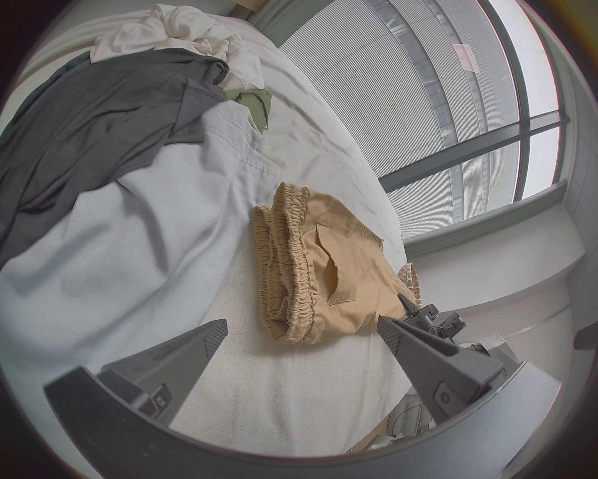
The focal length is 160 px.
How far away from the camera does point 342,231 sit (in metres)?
0.272

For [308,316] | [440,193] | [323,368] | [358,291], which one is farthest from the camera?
[440,193]

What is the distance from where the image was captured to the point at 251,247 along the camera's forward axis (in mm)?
177

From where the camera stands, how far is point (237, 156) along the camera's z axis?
0.536 feet

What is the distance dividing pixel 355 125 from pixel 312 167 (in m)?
1.011

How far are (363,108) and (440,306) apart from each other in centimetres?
207.7

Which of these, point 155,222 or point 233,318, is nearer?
point 155,222

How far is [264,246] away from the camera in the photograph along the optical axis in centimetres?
16.8

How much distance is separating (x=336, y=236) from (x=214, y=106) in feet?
0.779

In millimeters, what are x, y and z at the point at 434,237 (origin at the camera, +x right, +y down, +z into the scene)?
(1529, -29, 1498)

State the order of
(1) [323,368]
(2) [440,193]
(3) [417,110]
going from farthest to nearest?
(2) [440,193] > (3) [417,110] > (1) [323,368]

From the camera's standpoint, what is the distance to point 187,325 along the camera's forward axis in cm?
9.1

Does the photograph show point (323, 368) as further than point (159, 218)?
Yes

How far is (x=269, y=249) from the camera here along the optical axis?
16.4 cm

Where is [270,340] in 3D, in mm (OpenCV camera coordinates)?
(-31, 108, 156)

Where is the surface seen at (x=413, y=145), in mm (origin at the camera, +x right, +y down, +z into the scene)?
(926, -765, 1018)

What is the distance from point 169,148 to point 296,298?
0.549 feet

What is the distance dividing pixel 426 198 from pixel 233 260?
5.795ft

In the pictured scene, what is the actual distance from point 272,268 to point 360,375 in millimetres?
319

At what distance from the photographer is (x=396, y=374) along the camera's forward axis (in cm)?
42.1

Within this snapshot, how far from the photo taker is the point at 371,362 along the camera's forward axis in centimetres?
30.8

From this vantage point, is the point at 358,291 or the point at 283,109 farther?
the point at 283,109

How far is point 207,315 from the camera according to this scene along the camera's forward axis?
0.120m
